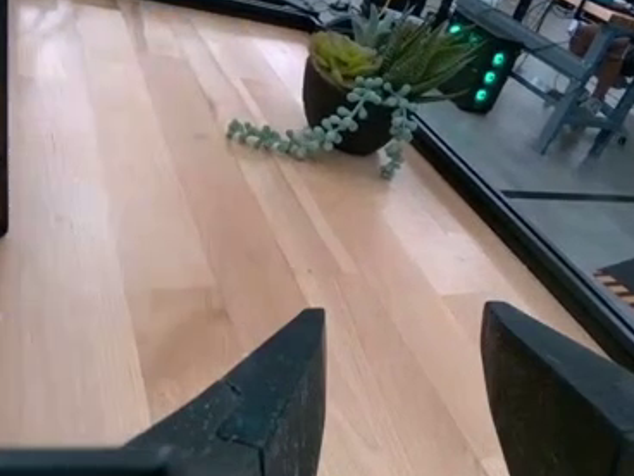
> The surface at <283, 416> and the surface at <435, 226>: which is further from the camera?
The surface at <435, 226>
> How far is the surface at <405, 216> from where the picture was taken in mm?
Approximately 422mm
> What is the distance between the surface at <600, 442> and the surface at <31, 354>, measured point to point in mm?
Approximately 229mm
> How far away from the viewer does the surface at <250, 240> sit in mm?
Approximately 340mm
